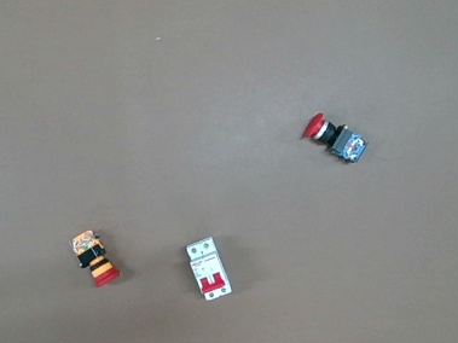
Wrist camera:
What is the longest dimension of the white breaker seen at x=208, y=269? approx. 3.0 inches
the white breaker seen at x=208, y=269 how wide approx. 1.5 inches
What's the depth of the white breaker seen at x=208, y=269 in this frame? approx. 23.7 inches
